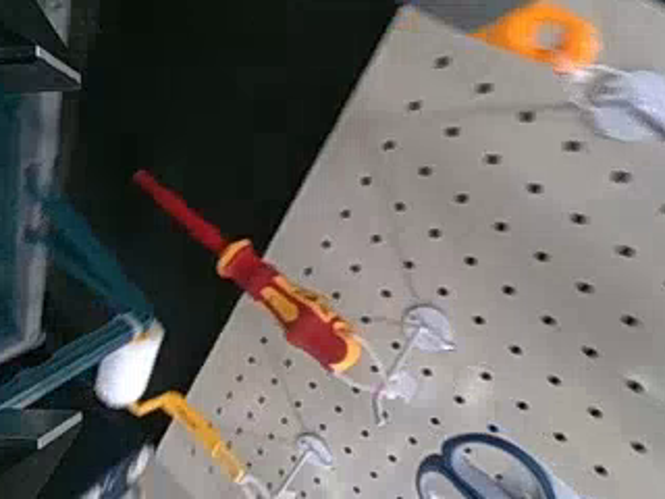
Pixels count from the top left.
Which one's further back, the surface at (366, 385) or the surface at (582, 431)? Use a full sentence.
In this photo, of the surface at (366, 385) and the surface at (582, 431), the more distant one is the surface at (366, 385).
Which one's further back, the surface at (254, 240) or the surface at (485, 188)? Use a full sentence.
In this photo, of the surface at (254, 240) and the surface at (485, 188), the more distant one is the surface at (254, 240).
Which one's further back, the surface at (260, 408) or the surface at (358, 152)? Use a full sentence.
In this photo, of the surface at (260, 408) and the surface at (358, 152), the more distant one is the surface at (260, 408).
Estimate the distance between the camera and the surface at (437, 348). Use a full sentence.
From where the picture was taken, the surface at (437, 348) is about 32.5 cm away.
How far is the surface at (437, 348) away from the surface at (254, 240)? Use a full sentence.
The surface at (437, 348) and the surface at (254, 240) sit about 17.4 cm from each other.
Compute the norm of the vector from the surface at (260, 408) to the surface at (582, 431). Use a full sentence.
The estimated distance from the surface at (582, 431) to the surface at (260, 408) is 26.8 cm.
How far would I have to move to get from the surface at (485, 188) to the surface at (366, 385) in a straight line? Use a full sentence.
The straight-line distance between the surface at (485, 188) and the surface at (366, 385) is 17.9 cm.
